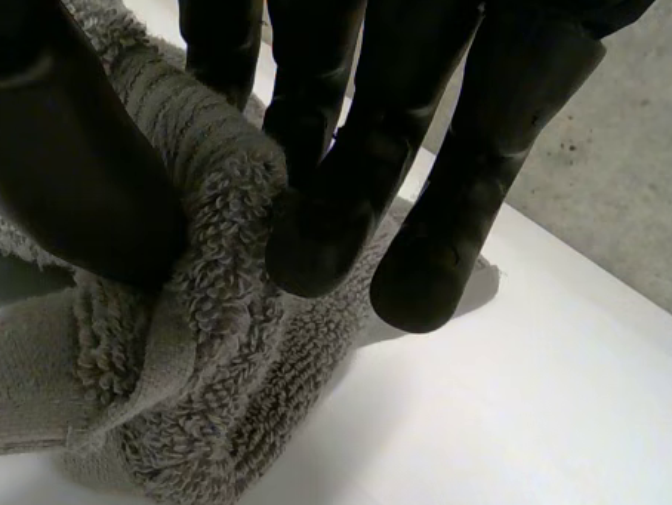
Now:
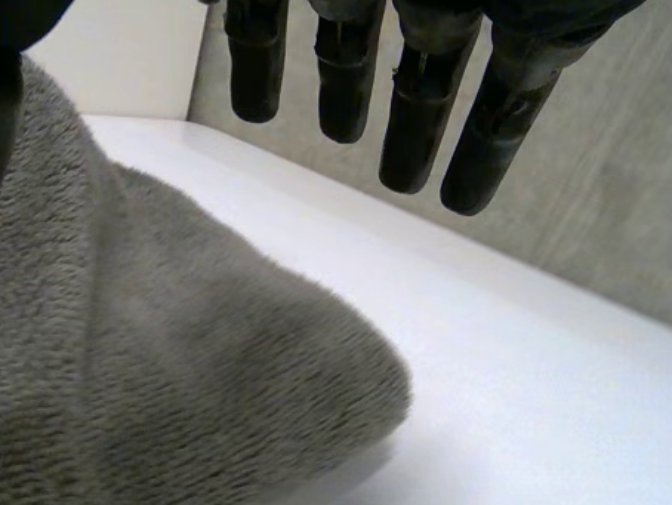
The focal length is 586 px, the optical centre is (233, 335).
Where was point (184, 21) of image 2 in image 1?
out of view
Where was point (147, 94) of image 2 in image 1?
out of view
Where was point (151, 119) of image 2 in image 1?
out of view
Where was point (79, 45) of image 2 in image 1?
out of view
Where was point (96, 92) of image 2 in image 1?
out of view
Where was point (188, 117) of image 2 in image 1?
out of view
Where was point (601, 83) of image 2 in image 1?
out of view
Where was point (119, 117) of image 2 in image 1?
out of view
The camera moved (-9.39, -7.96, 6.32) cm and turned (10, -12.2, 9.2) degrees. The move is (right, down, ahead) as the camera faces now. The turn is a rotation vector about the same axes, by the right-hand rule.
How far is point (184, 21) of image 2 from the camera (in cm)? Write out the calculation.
Match in image 1: out of view, so can't triangulate
Estimated depth ≈ 81.4 cm
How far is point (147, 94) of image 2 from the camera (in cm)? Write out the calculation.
Match in image 1: out of view, so can't triangulate
Estimated depth ≈ 82.8 cm
